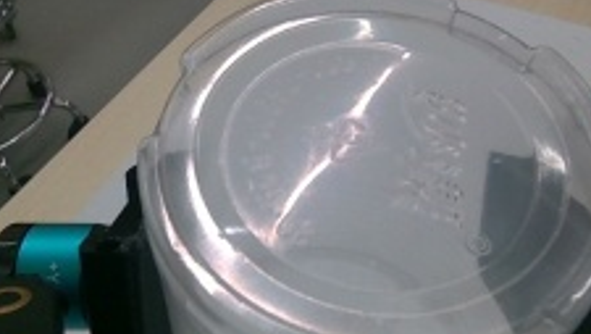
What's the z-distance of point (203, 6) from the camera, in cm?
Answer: 168.0 centimeters
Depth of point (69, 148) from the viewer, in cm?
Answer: 49.5 centimeters
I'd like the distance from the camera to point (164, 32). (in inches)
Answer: 63.2 inches
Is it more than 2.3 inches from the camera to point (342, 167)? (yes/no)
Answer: Yes
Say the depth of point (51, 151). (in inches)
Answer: 52.5 inches
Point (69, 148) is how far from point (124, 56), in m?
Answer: 1.116 meters
